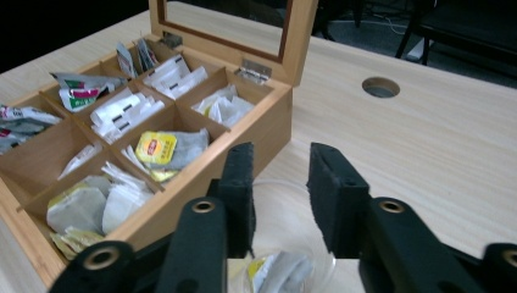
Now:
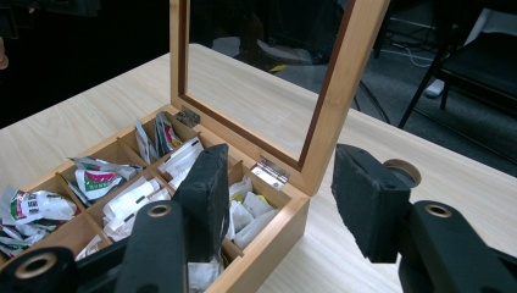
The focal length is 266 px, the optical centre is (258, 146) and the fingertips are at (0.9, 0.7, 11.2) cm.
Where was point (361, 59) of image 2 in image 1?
out of view
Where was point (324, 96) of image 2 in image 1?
out of view
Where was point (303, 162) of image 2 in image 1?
[282, 53]
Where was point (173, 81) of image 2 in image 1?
[153, 15]
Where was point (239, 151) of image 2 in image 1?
[223, 61]
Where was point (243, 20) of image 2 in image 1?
out of view
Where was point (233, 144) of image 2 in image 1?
[216, 55]
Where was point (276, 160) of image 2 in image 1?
[257, 59]
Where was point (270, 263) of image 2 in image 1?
[262, 152]
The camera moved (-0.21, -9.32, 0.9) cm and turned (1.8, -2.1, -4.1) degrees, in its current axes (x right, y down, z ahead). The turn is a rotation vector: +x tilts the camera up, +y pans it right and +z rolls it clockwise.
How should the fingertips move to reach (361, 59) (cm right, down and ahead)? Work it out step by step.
In image 1: out of view, so can't triangulate
Estimated depth ≈ 18.1 cm
Right of the camera = (x - centre x) * depth / focal length = (361 - 258) * 18.1 / 266 = 7.0 cm
Down from the camera = (y - centre y) * depth / focal length = (59 - 146) * 18.1 / 266 = -5.9 cm
From the fingertips = (right, down, depth) - fingertips = (7.0, -5.9, 18.1) - (0.9, 0.7, 11.2) = (6.1, -6.6, 6.9) cm
If I closed now, would that point be between the fingertips? no
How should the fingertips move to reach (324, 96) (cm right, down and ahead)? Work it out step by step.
In image 1: out of view, so can't triangulate
Estimated depth ≈ 20.7 cm
Right of the camera = (x - centre x) * depth / focal length = (324 - 258) * 20.7 / 266 = 5.1 cm
Down from the camera = (y - centre y) * depth / focal length = (96 - 146) * 20.7 / 266 = -3.9 cm
From the fingertips = (right, down, depth) - fingertips = (5.1, -3.9, 20.7) - (0.9, 0.7, 11.2) = (4.2, -4.6, 9.5) cm
If I closed now, would that point be between the fingertips? no
